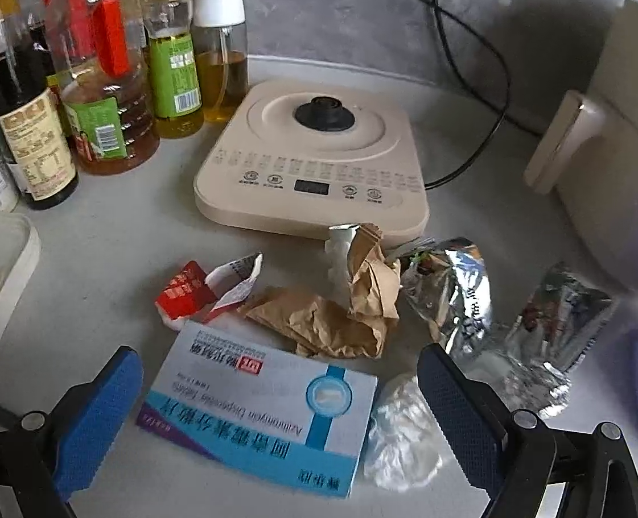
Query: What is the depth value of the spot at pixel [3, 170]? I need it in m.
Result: Approx. 0.204 metres
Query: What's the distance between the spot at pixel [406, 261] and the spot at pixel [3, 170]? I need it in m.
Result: Approx. 0.332 metres
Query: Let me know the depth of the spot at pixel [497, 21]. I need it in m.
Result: Approx. 0.285 metres
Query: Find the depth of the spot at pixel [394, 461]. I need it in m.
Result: Approx. 0.149 metres
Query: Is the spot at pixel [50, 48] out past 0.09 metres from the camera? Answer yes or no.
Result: Yes
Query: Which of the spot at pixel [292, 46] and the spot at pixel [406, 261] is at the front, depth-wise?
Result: The spot at pixel [406, 261]
